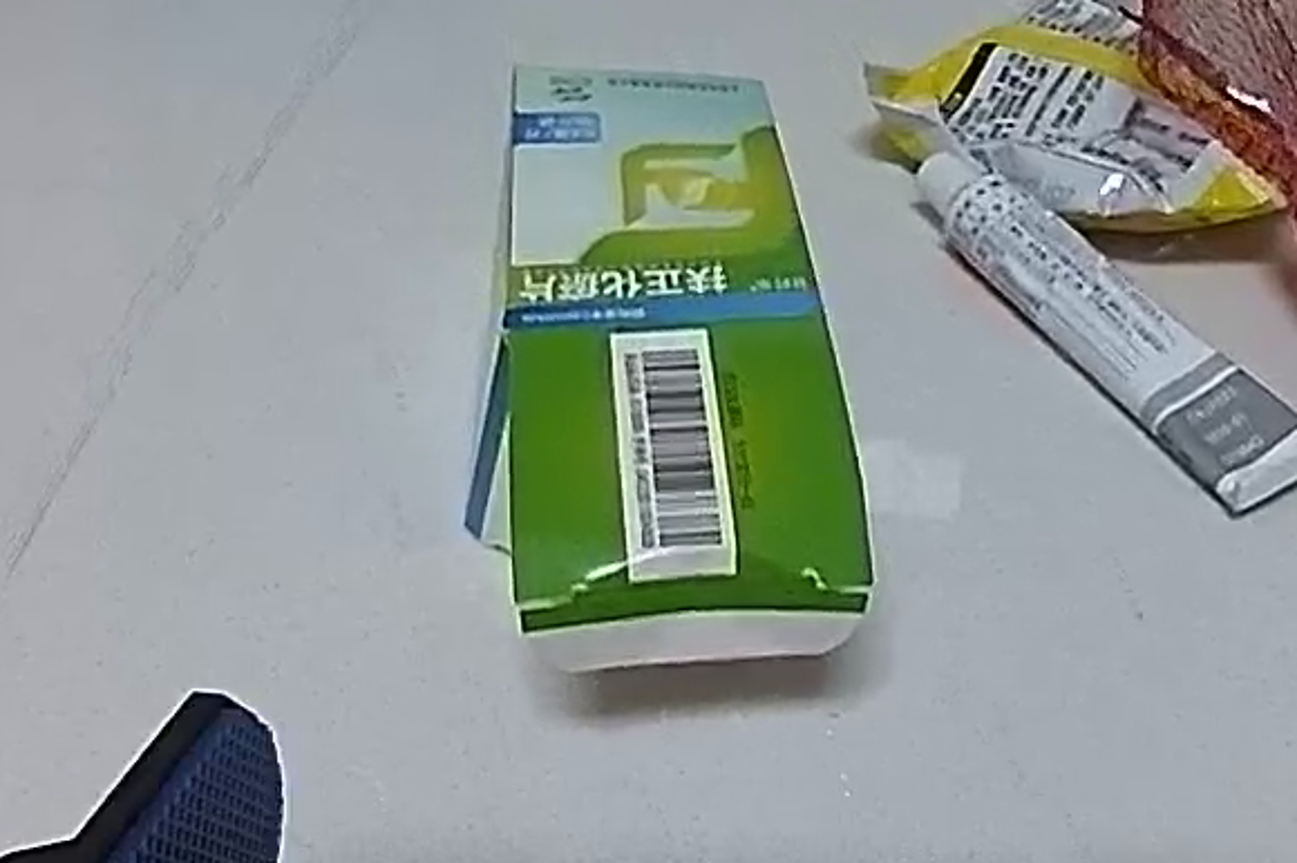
<question>Taking x to grow rightward, would the offset dx = x_centre - x_object for the tube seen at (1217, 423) be negative or positive?</question>
<answer>negative</answer>
<question>Would you be wrong to say the tube is in neither the centre nor the left of the picture?</question>
<answer>no</answer>
